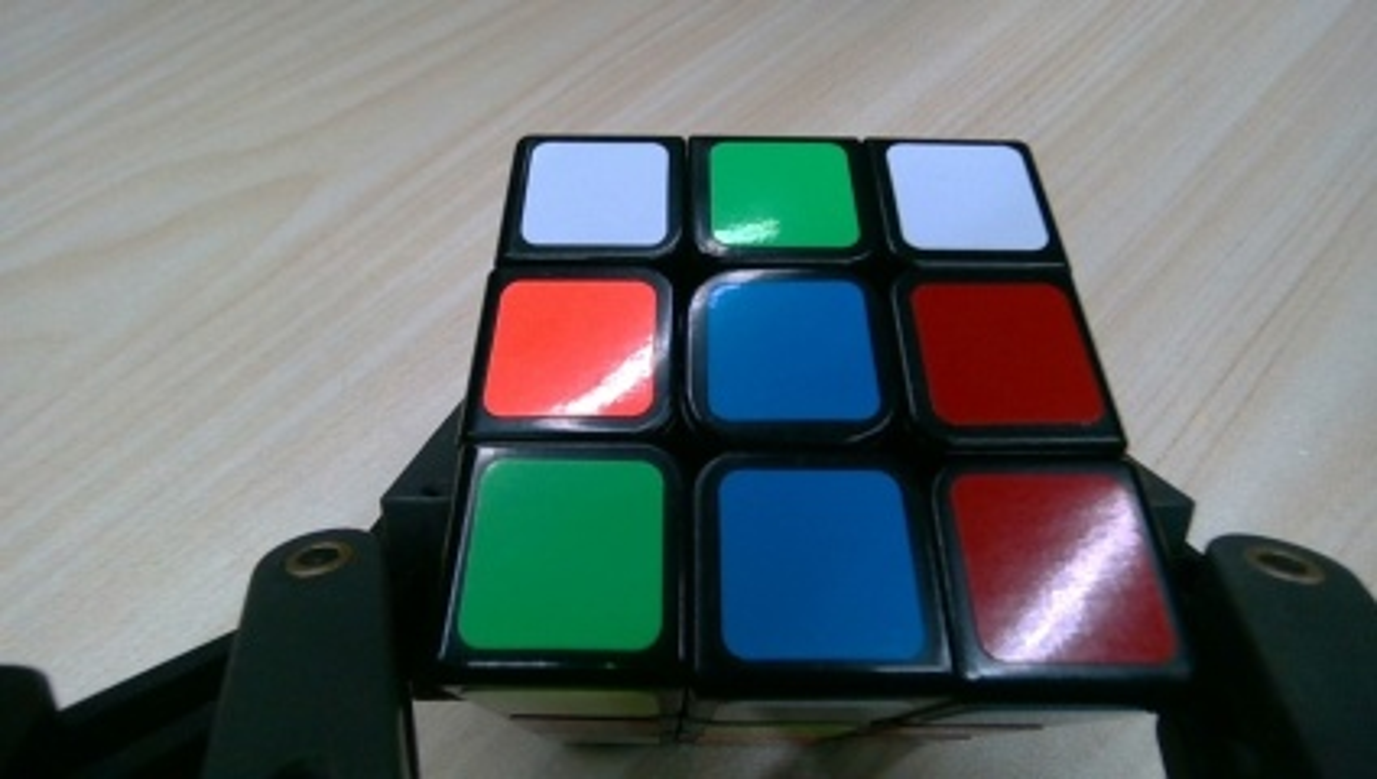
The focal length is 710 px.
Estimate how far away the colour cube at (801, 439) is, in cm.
6.6
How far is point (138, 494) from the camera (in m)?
0.119
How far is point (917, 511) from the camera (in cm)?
6.3
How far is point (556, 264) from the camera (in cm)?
7.5
